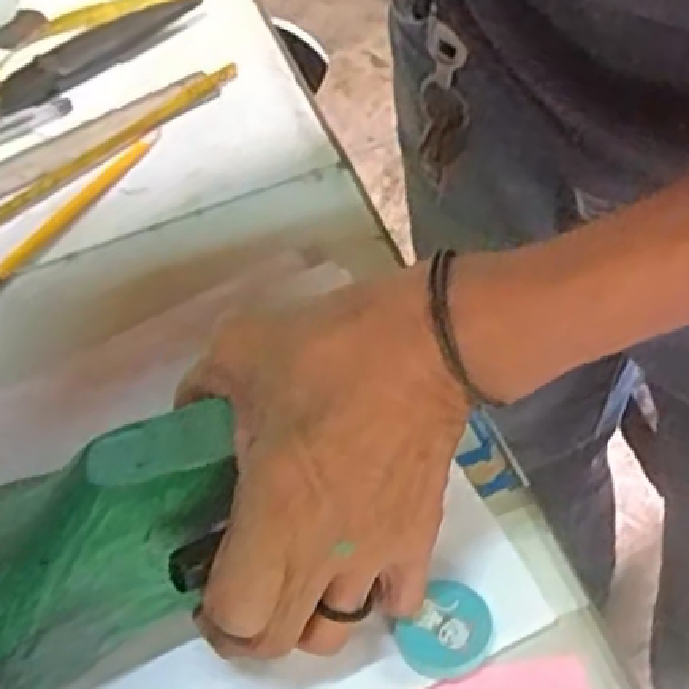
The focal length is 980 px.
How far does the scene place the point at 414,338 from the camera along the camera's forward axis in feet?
1.083

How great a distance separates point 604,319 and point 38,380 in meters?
0.295

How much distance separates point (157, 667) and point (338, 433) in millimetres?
143

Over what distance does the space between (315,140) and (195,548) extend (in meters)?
0.309

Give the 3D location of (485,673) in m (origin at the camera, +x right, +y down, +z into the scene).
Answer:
(0.057, 0.132, 0.384)

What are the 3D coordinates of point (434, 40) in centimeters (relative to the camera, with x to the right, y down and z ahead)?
(4.0, -13.4, 45.3)

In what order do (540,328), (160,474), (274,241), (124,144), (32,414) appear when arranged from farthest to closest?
1. (124,144)
2. (274,241)
3. (32,414)
4. (160,474)
5. (540,328)

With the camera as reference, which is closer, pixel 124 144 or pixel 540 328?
pixel 540 328

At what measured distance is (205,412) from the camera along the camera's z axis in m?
0.355

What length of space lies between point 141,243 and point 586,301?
31.3cm

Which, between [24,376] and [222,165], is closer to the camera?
[24,376]

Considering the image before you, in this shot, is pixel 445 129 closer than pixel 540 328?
No

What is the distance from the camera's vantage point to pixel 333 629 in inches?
14.13

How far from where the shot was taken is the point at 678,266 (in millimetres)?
285

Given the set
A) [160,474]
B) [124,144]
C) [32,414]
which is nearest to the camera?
[160,474]

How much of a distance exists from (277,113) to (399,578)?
0.325 metres

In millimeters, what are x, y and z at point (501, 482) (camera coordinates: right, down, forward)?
(70, 62, 436)

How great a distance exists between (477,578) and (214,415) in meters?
0.133

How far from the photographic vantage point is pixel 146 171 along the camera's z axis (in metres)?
0.582

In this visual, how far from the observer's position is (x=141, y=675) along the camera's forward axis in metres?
0.392

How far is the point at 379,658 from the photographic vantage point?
38.6cm

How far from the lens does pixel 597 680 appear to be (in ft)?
1.236

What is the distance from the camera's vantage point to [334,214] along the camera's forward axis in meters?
0.541
